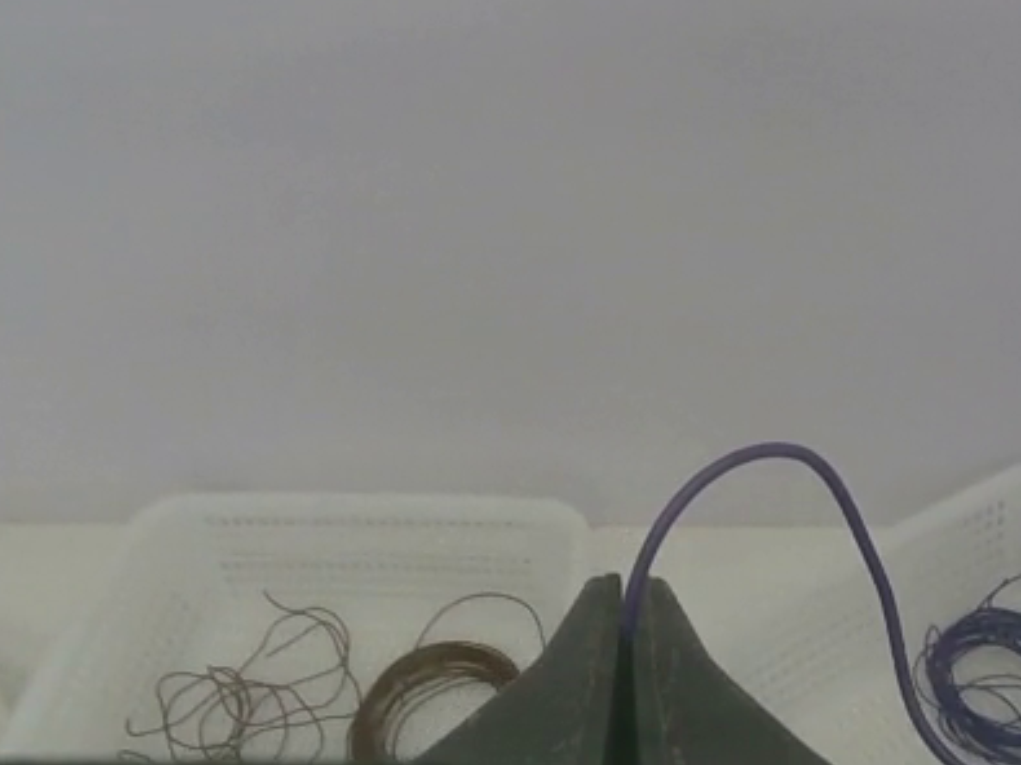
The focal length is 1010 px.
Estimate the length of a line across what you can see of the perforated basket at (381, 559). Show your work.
True size ≈ 35.8 cm
Edges: (40, 669), (554, 502)
Size in the image = √((554 - 40)² + (669 - 502)²) = 540 px
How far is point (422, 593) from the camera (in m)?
0.781
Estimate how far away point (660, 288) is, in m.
0.669
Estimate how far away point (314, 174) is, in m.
0.624
